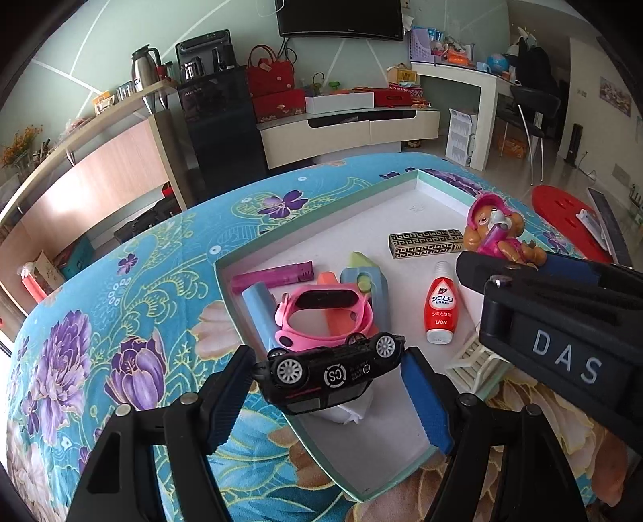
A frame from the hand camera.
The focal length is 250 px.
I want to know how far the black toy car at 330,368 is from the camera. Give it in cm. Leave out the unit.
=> 9
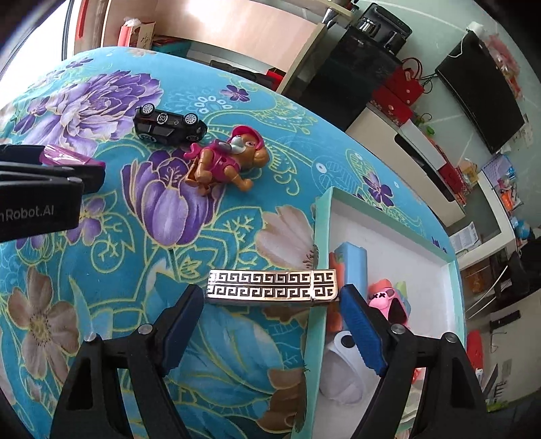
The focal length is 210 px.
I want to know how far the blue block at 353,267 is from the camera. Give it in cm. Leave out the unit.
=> 14
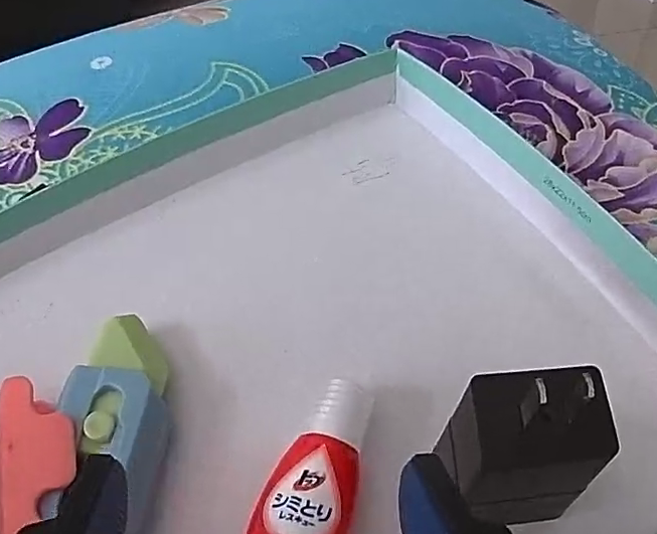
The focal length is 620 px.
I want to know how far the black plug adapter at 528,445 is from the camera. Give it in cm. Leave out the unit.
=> 14
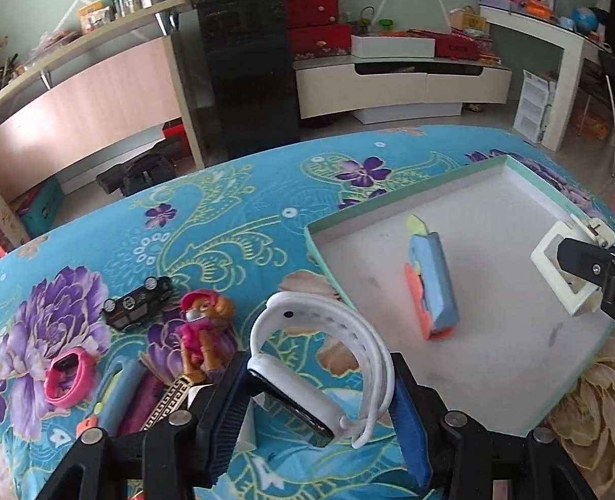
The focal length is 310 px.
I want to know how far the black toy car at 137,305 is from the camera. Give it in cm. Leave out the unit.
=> 23
